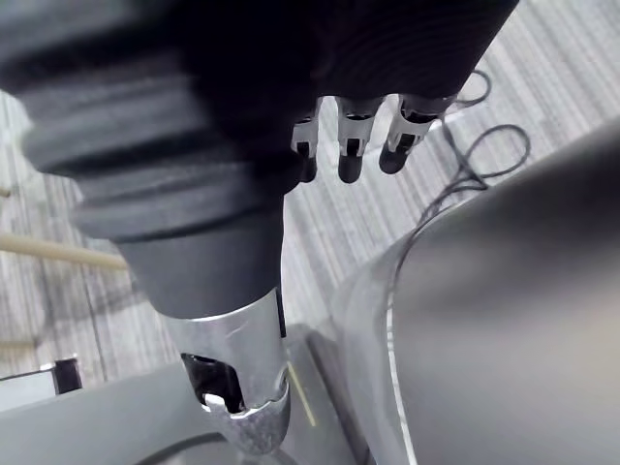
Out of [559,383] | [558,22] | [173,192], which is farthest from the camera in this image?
[558,22]

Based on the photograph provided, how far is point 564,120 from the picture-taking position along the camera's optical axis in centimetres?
52.3

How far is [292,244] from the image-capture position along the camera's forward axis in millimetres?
619

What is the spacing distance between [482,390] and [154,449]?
169 millimetres

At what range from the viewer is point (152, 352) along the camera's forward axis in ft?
2.141

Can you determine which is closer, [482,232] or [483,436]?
[483,436]

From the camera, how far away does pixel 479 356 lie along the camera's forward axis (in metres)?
0.091

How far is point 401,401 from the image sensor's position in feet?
0.367

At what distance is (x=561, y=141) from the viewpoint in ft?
1.703

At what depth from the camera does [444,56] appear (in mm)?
79

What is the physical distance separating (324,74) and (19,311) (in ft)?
3.446

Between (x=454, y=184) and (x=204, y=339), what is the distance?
597 mm

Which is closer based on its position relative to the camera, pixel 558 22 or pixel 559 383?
pixel 559 383

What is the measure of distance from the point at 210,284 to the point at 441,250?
97 millimetres

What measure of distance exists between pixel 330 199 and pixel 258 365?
0.563 meters

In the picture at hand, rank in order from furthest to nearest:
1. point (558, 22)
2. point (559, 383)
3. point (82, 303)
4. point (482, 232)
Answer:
1. point (82, 303)
2. point (558, 22)
3. point (482, 232)
4. point (559, 383)

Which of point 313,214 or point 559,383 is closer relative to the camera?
point 559,383

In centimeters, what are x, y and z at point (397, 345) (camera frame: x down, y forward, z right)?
(4.2, 12.0, 3.9)

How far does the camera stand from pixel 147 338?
2.168 ft

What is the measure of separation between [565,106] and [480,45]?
651 millimetres

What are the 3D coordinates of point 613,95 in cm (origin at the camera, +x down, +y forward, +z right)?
(-26.3, 50.6, 55.6)

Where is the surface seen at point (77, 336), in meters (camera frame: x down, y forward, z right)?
(0.227, 0.709, -0.543)

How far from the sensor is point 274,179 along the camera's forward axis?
0.184ft
